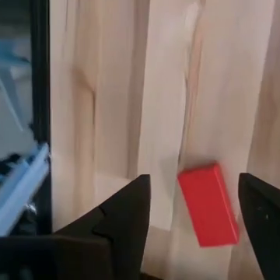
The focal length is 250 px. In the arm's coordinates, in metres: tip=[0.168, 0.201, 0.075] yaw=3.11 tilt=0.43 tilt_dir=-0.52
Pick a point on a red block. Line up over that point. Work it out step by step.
Red block: pixel (208, 204)
Spot straight below the gripper: (233, 146)
Gap right in the picture ≈ -0.014 m
Gap up in the picture ≈ -0.043 m
Picture right, in the arm's axes = (cos(yaw), sin(yaw)) = (cos(3.11), sin(3.11)) = (-1.000, 0.032)
Picture up, in the arm's axes = (-sin(yaw), cos(yaw)) = (-0.032, -1.000)
Move = gap right × picture right + gap up × picture up = -0.014 × (-1.000, 0.032) + (-0.043) × (-0.032, -1.000) = (0.015, 0.043) m
Target = tip + move = (0.168, 0.201) + (0.015, 0.043) = (0.183, 0.244) m
Distance to move = √(0.015² + 0.043²) = 0.046 m
Already lined up (within 0.02 m)? 0.046 ≥ 0.02, so no
